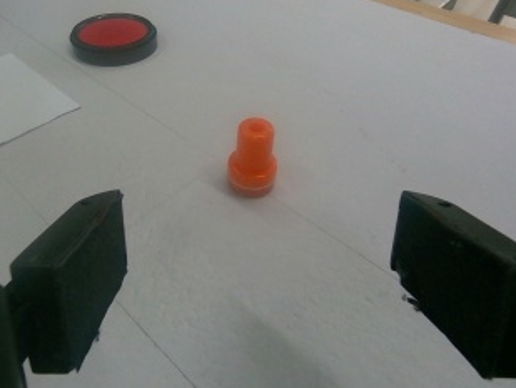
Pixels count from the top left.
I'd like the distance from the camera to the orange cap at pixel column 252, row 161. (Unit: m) 0.177
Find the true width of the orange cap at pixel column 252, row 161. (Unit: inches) 0.9
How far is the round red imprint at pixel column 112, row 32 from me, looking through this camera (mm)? 293
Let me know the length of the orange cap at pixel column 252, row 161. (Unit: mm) 40
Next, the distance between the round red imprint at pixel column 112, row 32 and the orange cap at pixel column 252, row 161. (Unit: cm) 19.4
